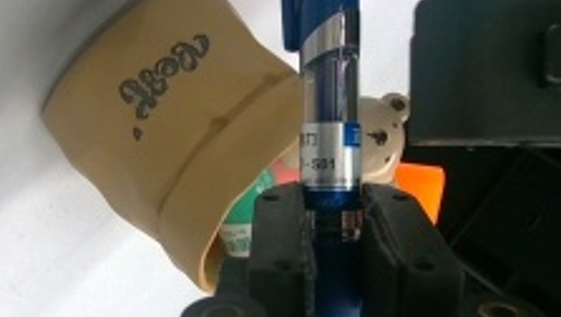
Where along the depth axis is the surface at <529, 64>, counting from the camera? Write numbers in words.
Eight centimetres
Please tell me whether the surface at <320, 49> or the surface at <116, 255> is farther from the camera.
The surface at <116, 255>
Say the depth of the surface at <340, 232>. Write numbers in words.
Eight centimetres
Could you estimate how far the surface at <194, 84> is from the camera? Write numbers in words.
Seventeen centimetres
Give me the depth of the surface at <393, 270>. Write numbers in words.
Seven centimetres
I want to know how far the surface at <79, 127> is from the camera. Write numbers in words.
Seventeen centimetres
